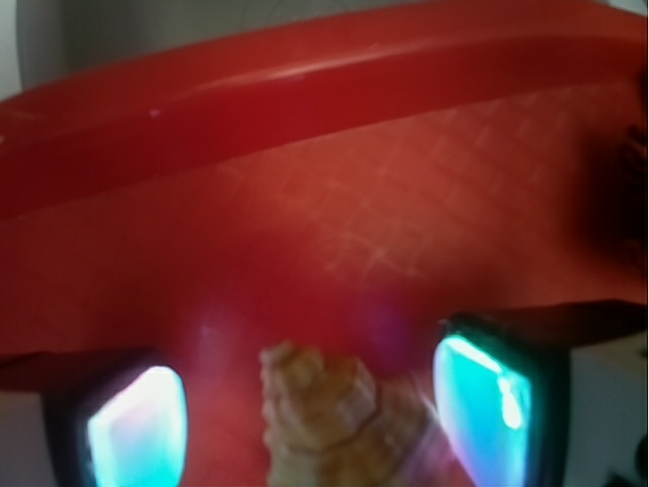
- Could you estimate how far the spot at (145,335) is from the camera, in centimeters?
- 8.4 cm
